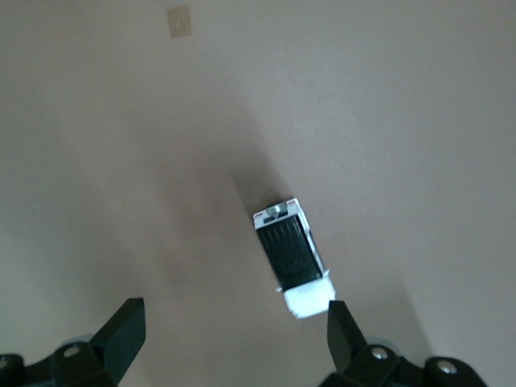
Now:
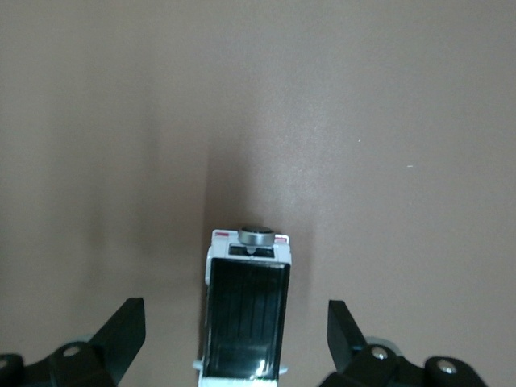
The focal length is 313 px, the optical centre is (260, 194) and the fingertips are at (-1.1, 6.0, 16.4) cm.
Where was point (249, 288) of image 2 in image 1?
[282, 235]
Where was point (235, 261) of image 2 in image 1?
[269, 225]
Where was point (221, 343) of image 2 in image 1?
[282, 270]
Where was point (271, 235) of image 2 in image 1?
[283, 202]
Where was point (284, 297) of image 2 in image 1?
[303, 232]
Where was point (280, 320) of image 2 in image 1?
[307, 245]
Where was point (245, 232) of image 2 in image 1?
[269, 208]
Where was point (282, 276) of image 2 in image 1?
[297, 222]
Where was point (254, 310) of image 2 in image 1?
[290, 245]
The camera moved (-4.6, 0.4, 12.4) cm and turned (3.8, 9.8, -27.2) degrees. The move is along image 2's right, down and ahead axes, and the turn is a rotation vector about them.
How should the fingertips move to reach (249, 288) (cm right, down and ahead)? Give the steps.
Same point in image 1: (282, 235)
Lens distortion: small
Without the rotation = (282, 235) rotated by (-3.8, -9.8, 27.2) degrees = (204, 249)
Disparity in x = 204 − 249 = -45 px
Pixels from centre = 204 − 260 = -56 px
Depth = (focal length × move right − pixels from centre × move ahead) ÷ disparity = (313 × (-4.6) − (-56) × 12.4) ÷ (-45) = (-1439.8 − (-694.4)) ÷ (-45) = -745.4 ÷ (-45) = 16.6 cm
Right of the camera = (x − centre x) × depth ÷ focal length = (249 − 260) × 16.6 ÷ 313 = -0.6 cm
Down from the camera = (y − centre y) × depth ÷ focal length = (288 − 194) × 16.6 ÷ 313 = 5.0 cm
From the fingertips = (right, down, depth) − fingertips = (-0.6, 5.0, 16.6) − (-1.1, 6.0, 16.4) = (0.5, -1.0, 0.2) cm
Between the fingers? yes
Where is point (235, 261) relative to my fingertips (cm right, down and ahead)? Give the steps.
Same point in image 1: (269, 225)
Lens distortion: small
Without the rotation = (269, 225) rotated by (-3.8, -9.8, 27.2) degrees = (196, 234)
Disparity in x = 196 − 235 = -39 px
Pixels from centre = 196 − 260 = -64 px
Depth = (focal length × move right − pixels from centre × move ahead) ÷ disparity = (313 × (-4.6) − (-64) × 12.4) ÷ (-39) = (-1439.8 − (-793.6)) ÷ (-39) = -646.2 ÷ (-39) = 16.6 cm
Right of the camera = (x − centre x) × depth ÷ focal length = (235 − 260) × 16.6 ÷ 313 = -1.3 cm
Down from the camera = (y − centre y) × depth ÷ focal length = (261 − 194) × 16.6 ÷ 313 = 3.6 cm
From the fingertips = (right, down, depth) − fingertips = (-1.3, 3.6, 16.6) − (-1.1, 6.0, 16.4) = (-0.2, -2.4, 0.2) cm
Between the fingers? no
